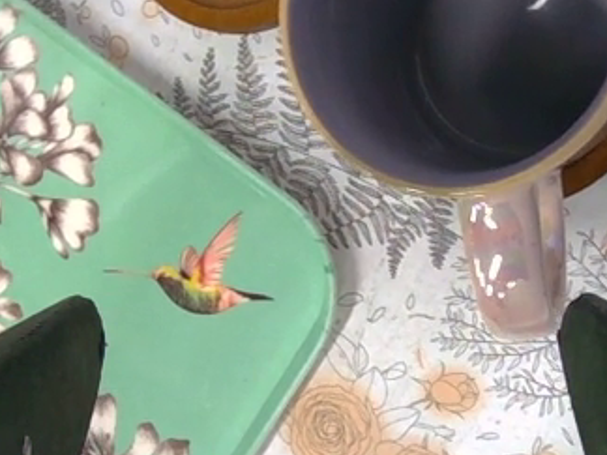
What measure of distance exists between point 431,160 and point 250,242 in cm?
13.3

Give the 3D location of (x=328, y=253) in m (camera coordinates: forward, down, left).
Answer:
(0.323, 0.010, -0.011)

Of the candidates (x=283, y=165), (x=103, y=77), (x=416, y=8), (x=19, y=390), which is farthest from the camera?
(x=103, y=77)

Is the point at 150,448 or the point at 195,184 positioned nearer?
the point at 195,184

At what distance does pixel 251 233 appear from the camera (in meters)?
0.348

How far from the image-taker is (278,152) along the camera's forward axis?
34.3 centimetres

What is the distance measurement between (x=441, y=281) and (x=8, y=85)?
0.228 meters

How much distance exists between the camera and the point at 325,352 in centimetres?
34.4

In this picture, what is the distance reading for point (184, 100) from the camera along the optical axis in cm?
36.0

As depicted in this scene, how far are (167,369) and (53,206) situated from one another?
0.095 metres

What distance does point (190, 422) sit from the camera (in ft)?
1.213

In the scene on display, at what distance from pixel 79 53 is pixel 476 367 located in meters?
0.226

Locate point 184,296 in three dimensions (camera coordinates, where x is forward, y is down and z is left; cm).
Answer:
(36.5, 3.1, 5.2)

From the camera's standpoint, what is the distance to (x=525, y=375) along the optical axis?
1.017ft

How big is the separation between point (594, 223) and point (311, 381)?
134mm

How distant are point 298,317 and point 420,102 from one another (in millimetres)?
107

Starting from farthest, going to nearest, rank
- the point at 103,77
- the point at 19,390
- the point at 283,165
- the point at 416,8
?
1. the point at 103,77
2. the point at 283,165
3. the point at 416,8
4. the point at 19,390

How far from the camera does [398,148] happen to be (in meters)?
0.223

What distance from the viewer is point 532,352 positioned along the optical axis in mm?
308

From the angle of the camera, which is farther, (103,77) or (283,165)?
(103,77)

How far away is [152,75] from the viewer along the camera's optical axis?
365 mm

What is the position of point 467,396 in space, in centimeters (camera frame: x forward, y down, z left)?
(32.0, 6.7, -6.5)

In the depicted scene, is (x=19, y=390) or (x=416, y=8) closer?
(x=19, y=390)
